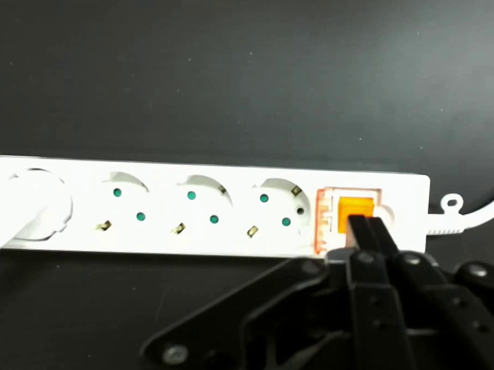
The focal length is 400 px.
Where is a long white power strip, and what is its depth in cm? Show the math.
Pixel: (125, 206)
Edge pixels: (182, 253), (186, 165)
Size in pixels = sqrt((186 - 182)^2 + (253 - 165)^2) = 88 px
Actual size: about 5.1 cm
Depth = focal length * actual size / size in pixels = 400 * 5.1 / 88 = 23.2 cm
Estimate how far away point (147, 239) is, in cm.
22.9
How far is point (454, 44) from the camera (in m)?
0.254
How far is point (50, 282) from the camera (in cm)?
25.4
